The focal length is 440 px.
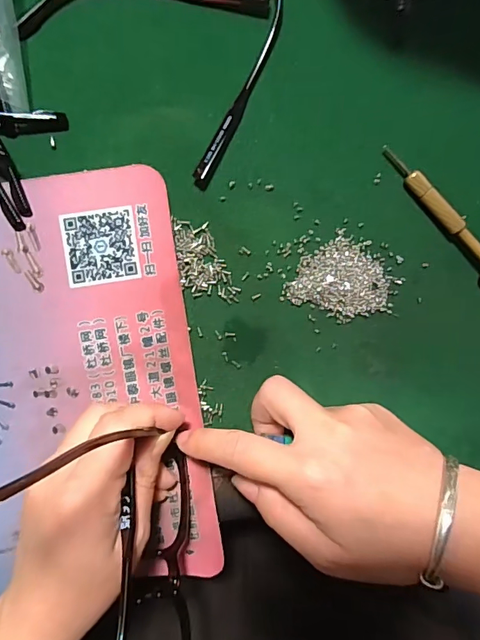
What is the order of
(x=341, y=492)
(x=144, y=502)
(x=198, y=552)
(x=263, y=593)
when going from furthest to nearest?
(x=263, y=593), (x=198, y=552), (x=144, y=502), (x=341, y=492)

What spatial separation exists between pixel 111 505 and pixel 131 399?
0.063 m

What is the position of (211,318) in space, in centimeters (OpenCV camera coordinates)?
(-1.6, -0.1, 24.4)

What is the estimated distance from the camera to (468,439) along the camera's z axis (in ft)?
0.867

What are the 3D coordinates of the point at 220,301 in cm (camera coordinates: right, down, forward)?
(-1.1, -1.0, 24.4)

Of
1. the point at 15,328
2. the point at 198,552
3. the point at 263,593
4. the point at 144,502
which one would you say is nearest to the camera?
the point at 144,502

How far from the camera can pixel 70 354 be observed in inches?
9.29

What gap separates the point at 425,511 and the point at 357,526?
0.028 m

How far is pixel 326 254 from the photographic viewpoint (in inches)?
9.70

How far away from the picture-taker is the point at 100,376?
239 mm

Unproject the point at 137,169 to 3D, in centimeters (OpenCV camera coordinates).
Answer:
(-5.5, -8.1, 23.1)

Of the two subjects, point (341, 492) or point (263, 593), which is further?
point (263, 593)

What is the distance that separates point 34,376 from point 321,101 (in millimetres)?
218

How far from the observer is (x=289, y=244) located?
0.245 meters

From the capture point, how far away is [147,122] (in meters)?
0.232

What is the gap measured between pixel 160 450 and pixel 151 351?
0.054 m

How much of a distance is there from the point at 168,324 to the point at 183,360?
0.022m

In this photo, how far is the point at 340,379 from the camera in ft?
0.835

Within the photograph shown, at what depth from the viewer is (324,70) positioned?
23.9cm

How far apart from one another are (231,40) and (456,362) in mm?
220

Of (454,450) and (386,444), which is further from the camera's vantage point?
(454,450)

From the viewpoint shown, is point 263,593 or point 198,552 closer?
point 198,552

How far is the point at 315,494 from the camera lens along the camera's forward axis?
0.187 metres
